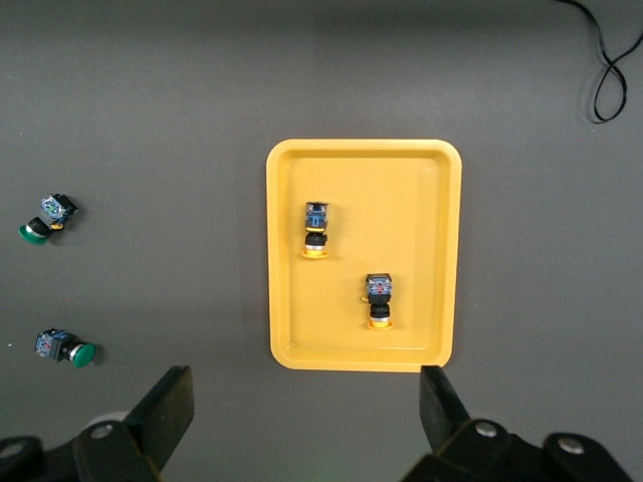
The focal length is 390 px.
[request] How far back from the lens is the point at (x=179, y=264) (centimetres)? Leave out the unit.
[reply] 60.0
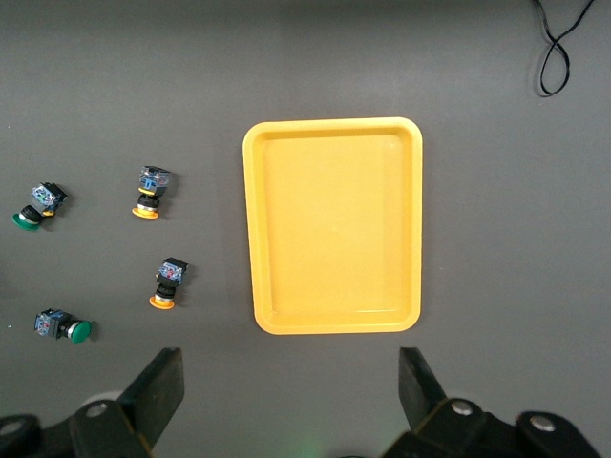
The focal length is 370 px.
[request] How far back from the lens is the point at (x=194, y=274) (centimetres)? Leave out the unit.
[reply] 62.1
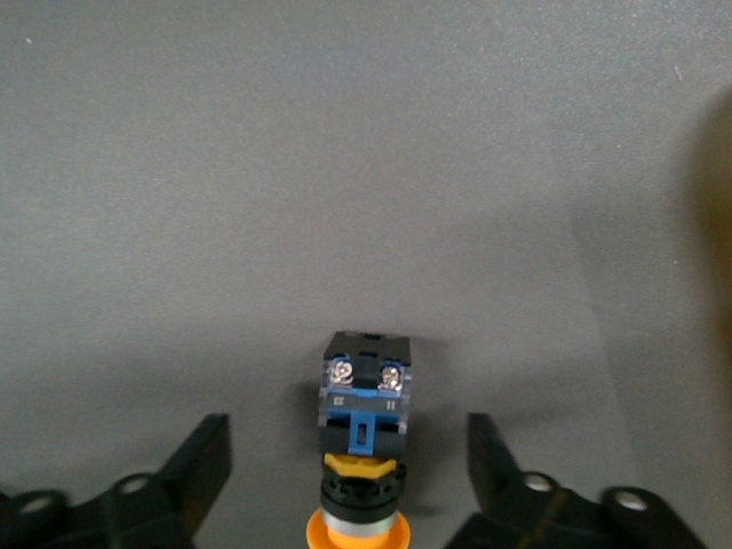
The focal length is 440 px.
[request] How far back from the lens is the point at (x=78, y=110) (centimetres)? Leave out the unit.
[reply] 17.2
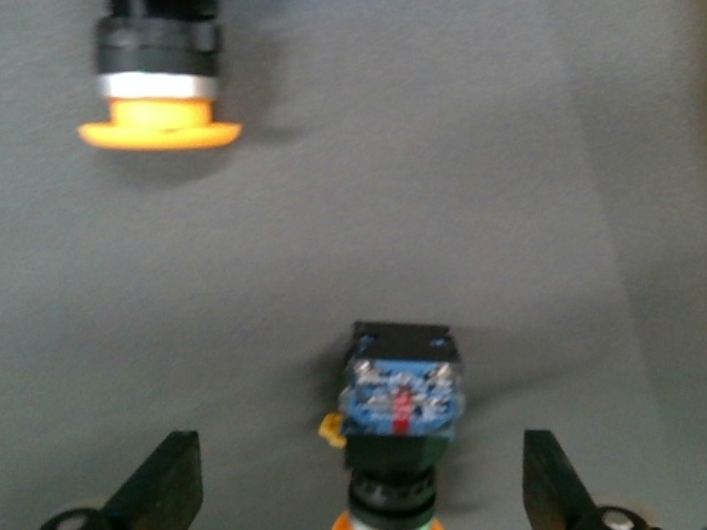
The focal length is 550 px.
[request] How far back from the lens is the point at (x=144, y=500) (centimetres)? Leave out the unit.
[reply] 12.3
